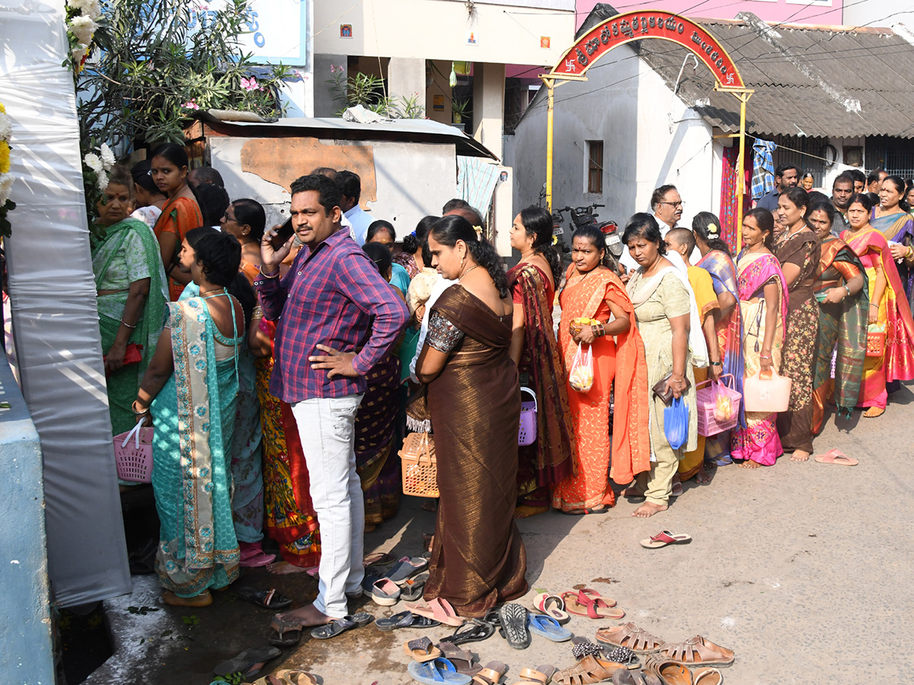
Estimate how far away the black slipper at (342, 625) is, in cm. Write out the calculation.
Opposite edges: (311, 636), (371, 614)
Actual span across the view ≈ 28.5 cm
Span in pixels = sqrt((371 - 311)^2 + (636 - 614)^2) = 64 px
Focal length ≈ 810 px
Distance from the camera = focal length * actual span / span in pixels = 810 * 28.5 / 64 = 360.7 cm
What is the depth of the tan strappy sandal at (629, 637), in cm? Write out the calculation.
Opposite edges: (601, 628), (661, 645)
Actual span across the view ≈ 27.4 cm
Span in pixels = sqrt((661 - 601)^2 + (645 - 628)^2) = 62 px
Distance from the camera = focal length * actual span / span in pixels = 810 * 27.4 / 62 = 358.0 cm
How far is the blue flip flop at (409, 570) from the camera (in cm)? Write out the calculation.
Opposite edges: (388, 578), (424, 558)
Actual span across the view ≈ 21.3 cm
Span in pixels = sqrt((424 - 388)^2 + (578 - 558)^2) = 41 px
Distance from the camera = focal length * actual span / span in pixels = 810 * 21.3 / 41 = 420.8 cm
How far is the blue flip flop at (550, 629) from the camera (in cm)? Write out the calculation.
Opposite edges: (528, 617), (571, 636)
Actual span across the view ≈ 21.5 cm
Span in pixels = sqrt((571 - 528)^2 + (636 - 617)^2) = 47 px
Distance from the camera = focal length * actual span / span in pixels = 810 * 21.5 / 47 = 370.5 cm
